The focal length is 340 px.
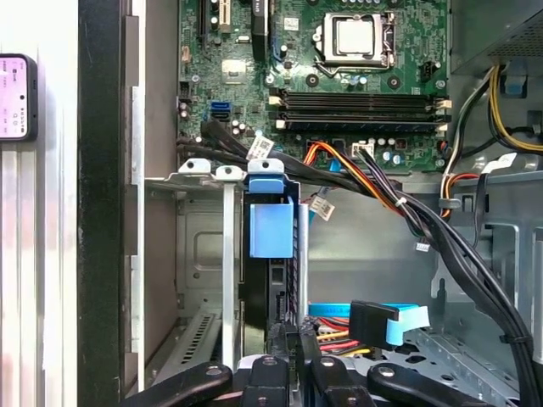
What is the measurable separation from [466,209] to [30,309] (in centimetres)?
40.3

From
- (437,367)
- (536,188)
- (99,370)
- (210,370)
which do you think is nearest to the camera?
(210,370)

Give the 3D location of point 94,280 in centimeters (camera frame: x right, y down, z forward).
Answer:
(-7.7, 3.2, 14.5)

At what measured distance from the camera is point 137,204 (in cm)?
15.2

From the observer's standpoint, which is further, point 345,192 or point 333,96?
point 345,192

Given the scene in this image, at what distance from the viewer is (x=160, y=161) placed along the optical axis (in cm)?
24.4

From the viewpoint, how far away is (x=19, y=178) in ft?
1.030

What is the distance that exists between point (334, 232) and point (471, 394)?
0.535ft

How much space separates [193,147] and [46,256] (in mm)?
188

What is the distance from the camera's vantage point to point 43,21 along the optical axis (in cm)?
31.2

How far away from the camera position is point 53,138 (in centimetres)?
31.4

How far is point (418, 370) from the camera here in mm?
241

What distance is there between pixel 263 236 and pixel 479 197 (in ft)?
0.589

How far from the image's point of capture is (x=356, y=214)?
1.072ft

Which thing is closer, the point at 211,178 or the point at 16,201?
the point at 211,178

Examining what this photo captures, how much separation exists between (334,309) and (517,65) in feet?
0.912

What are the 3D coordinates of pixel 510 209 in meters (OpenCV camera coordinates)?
(0.165, 0.002, 0.230)

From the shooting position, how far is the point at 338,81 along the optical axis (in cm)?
30.6

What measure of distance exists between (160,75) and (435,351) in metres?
0.300

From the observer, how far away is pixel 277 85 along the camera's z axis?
0.304 meters

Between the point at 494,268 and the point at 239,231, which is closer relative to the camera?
the point at 239,231

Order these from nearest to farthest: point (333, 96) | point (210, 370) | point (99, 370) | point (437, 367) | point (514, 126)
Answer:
point (210, 370)
point (99, 370)
point (437, 367)
point (333, 96)
point (514, 126)

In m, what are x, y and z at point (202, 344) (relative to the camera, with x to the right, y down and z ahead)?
(-0.049, 0.098, 0.238)
